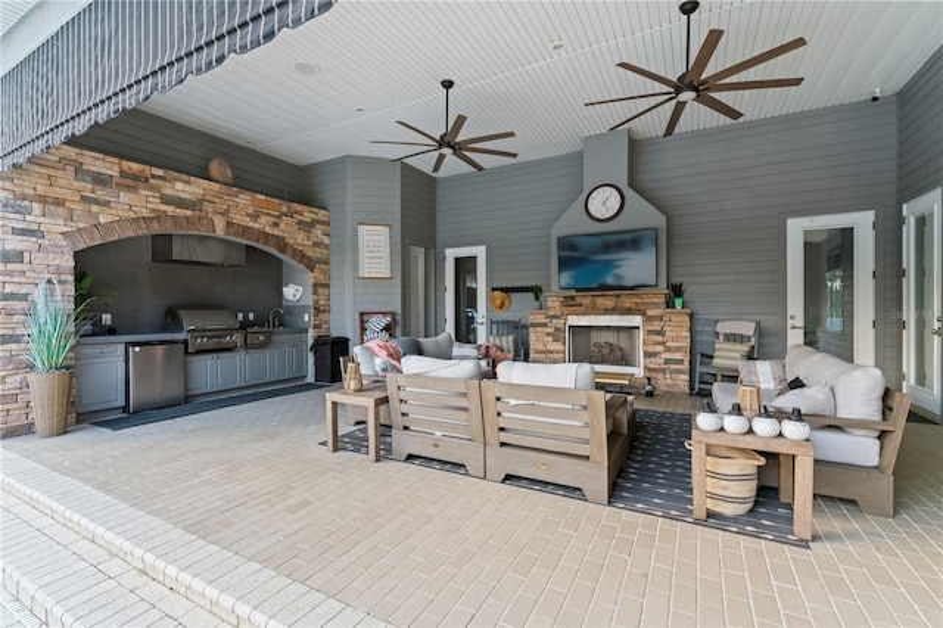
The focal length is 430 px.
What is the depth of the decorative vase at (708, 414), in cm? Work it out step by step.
Endpoints: (709, 400), (709, 432)
Real size ≈ 18.3 cm
Size in the image = 432 - 400 = 32 px
Distance from the camera = focal length × real size / size in the image = 430 × 18.3 / 32 = 245.9 cm
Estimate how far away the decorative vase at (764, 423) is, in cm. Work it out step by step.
Endpoints: (765, 405), (765, 437)
Real size ≈ 18.0 cm
Size in the image = 437 - 405 = 32 px
Distance from the camera = focal length × real size / size in the image = 430 × 18.0 / 32 = 241.9 cm
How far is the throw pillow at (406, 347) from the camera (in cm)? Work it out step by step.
Endpoints: (391, 342), (418, 342)
Real size ≈ 34.9 cm
Size in the image = 418 - 391 = 27 px
Distance from the camera = focal length × real size / size in the image = 430 × 34.9 / 27 = 555.8 cm
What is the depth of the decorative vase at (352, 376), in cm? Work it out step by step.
Endpoints: (351, 360), (354, 392)
Real size ≈ 27.6 cm
Size in the image = √((354 - 351)² + (392 - 360)²) = 32 px
Distance from the camera = focal length × real size / size in the image = 430 × 27.6 / 32 = 370.9 cm
